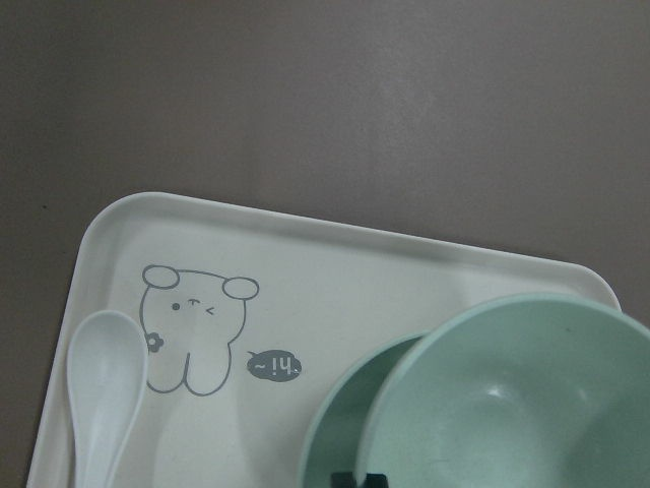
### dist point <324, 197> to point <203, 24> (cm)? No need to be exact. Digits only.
12

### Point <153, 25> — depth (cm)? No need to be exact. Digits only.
27

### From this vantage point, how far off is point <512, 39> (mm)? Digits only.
318

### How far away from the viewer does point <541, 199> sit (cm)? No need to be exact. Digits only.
30

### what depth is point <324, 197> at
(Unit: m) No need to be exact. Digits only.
0.27

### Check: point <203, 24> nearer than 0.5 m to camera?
yes

